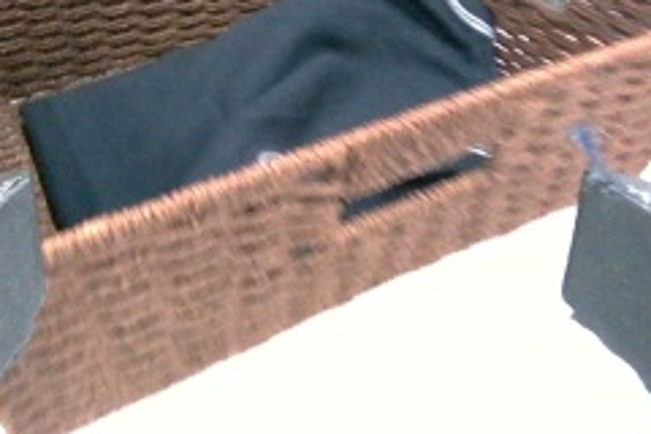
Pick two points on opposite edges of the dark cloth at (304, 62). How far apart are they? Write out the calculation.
True size ≈ 31.7 cm
Edge pixels: (36, 161), (477, 0)
Apparent size = sqrt((477 - 36)^2 + (161 - 0)^2) = 469 px
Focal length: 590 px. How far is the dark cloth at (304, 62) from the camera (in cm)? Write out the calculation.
Distance = focal length * true size / apparent size = 590 * 31.7 / 469 = 39.9 cm
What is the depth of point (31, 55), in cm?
41.2
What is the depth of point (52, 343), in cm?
21.2
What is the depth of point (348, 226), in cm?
24.6
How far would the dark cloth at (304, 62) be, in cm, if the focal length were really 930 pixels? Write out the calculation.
Distance = focal length * true size / apparent size = 930 * 31.7 / 469 = 62.9 cm
